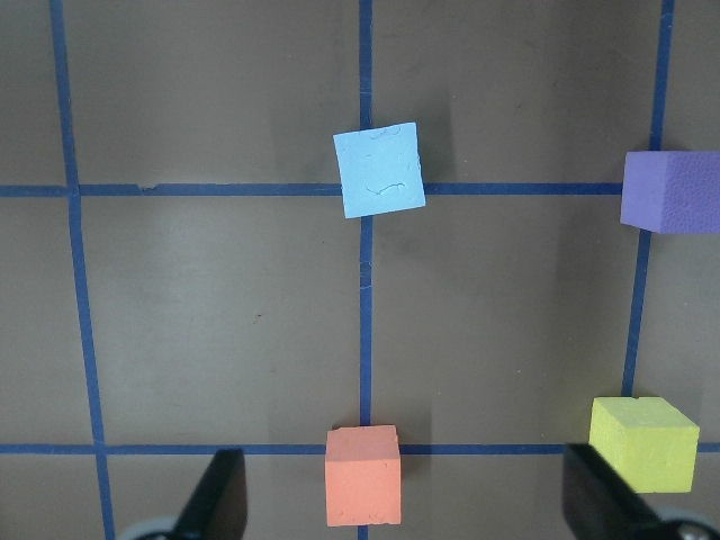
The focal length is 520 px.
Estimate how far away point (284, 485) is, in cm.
48.9
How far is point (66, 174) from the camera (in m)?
0.431
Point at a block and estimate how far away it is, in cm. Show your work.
Position in the image: (361, 455)
Edge pixels: (325, 477), (399, 474)
Size in pixels = √((399 - 325)² + (477 - 474)²) = 74 px
Real size ≈ 5.9 cm
Depth = focal length · real size / size in pixels = 520 · 5.9 / 74 = 41.5 cm
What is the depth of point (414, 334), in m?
0.459
